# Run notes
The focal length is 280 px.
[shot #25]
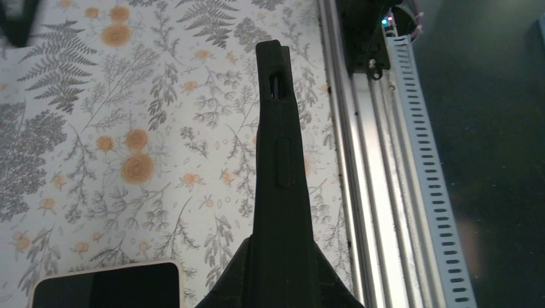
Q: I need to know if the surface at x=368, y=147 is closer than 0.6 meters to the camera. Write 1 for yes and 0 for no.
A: 1
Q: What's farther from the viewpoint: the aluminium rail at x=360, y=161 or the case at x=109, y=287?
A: The aluminium rail is further away.
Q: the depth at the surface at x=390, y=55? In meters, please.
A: Looks like 0.456 meters.
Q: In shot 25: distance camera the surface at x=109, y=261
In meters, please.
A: It's 0.315 meters away.
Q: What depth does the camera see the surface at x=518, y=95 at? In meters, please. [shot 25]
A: I'd estimate 0.459 meters.
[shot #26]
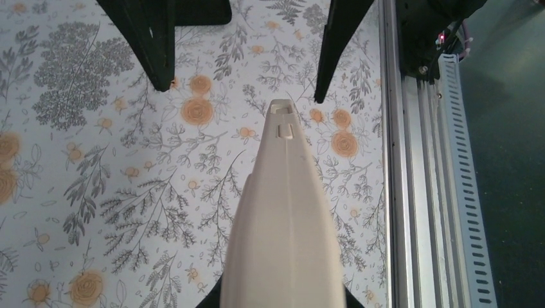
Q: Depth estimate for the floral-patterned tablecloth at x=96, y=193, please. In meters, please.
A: The floral-patterned tablecloth at x=96, y=193 sits about 0.294 meters away.
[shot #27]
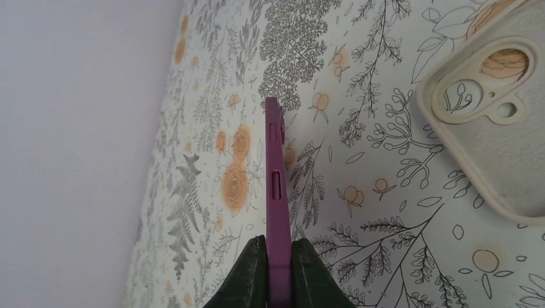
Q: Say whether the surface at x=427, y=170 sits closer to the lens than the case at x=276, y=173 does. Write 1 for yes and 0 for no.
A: 0
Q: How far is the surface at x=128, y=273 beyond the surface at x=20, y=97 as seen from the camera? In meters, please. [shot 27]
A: Estimated 0.139 meters.
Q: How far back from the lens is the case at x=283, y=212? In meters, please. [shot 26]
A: 0.056 meters.
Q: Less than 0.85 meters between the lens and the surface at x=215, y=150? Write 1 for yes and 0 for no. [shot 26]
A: 1
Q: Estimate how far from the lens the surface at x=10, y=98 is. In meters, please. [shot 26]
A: Maybe 0.308 meters.
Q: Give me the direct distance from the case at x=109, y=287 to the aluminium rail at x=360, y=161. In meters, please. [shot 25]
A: Around 0.341 meters.
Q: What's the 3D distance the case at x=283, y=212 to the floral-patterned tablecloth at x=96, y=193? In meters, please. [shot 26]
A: Approximately 0.307 meters.
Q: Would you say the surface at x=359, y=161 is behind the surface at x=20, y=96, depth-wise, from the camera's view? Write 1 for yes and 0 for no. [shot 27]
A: 0
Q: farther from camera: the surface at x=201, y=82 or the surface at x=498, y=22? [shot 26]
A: The more distant is the surface at x=498, y=22.
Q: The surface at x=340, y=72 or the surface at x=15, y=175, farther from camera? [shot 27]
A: I'd go with the surface at x=15, y=175.
